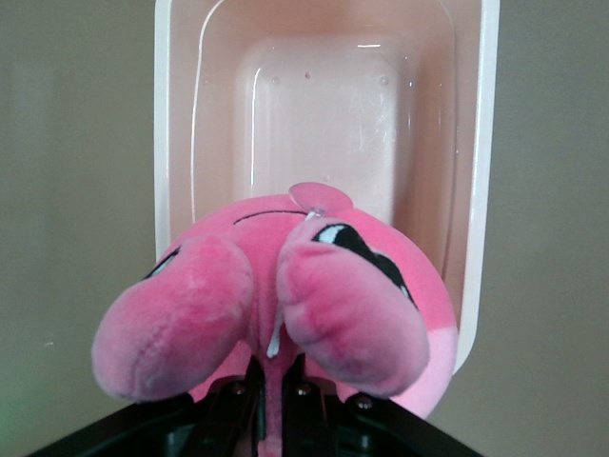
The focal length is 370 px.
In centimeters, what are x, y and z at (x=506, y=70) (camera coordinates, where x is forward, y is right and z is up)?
(36.6, 20.1, 16.0)

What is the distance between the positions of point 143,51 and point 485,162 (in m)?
0.372

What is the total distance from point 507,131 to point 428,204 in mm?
115

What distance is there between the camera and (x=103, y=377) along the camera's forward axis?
9.5cm

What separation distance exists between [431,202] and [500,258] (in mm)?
108

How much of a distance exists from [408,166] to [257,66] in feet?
0.632

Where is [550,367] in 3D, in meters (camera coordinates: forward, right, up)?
(0.392, 0.262, -0.147)

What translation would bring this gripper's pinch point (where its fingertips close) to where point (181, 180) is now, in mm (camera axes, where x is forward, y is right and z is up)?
(123, -87, 98)

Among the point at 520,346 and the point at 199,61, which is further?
the point at 520,346

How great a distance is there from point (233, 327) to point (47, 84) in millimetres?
458

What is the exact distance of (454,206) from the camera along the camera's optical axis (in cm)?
27.7

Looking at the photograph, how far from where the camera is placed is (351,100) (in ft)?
1.268

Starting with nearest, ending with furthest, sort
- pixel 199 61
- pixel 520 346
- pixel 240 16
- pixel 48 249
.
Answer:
1. pixel 199 61
2. pixel 240 16
3. pixel 520 346
4. pixel 48 249

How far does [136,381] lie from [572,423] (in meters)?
0.480

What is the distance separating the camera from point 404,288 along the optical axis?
121 millimetres

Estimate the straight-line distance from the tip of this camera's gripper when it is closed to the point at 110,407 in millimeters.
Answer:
403

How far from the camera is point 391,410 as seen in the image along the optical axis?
0.106 meters

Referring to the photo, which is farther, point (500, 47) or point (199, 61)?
point (500, 47)

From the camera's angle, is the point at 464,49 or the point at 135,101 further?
the point at 135,101

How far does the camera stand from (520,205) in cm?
37.8

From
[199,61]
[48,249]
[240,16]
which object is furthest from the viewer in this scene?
[48,249]

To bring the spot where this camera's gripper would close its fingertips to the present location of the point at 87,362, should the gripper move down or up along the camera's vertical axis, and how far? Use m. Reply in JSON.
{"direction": "down", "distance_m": 0.103}

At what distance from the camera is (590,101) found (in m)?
0.362

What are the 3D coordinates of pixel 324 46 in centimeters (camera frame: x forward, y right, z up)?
(38.2, 1.8, 19.2)

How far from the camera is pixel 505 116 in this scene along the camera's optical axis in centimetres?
37.1

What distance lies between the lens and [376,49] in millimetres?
378

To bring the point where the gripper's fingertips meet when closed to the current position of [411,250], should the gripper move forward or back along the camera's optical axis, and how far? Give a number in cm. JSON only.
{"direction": "forward", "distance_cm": 2.0}
